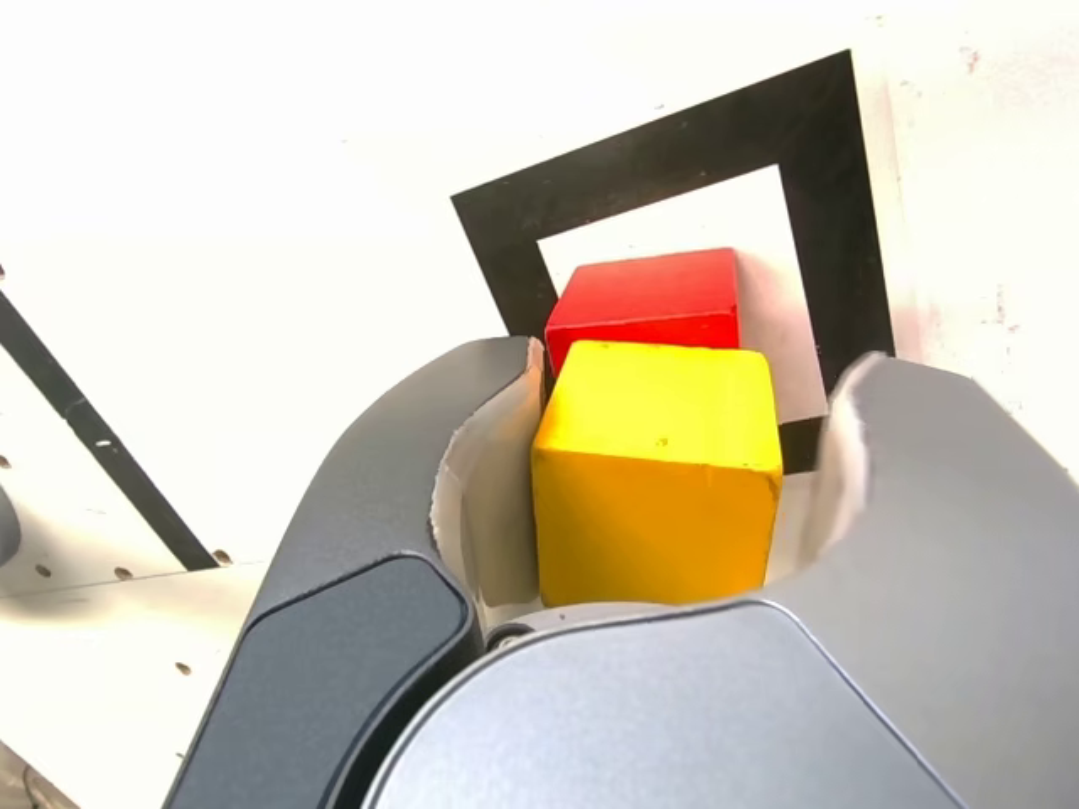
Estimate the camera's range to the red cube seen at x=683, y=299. Approximately 14.0 cm.
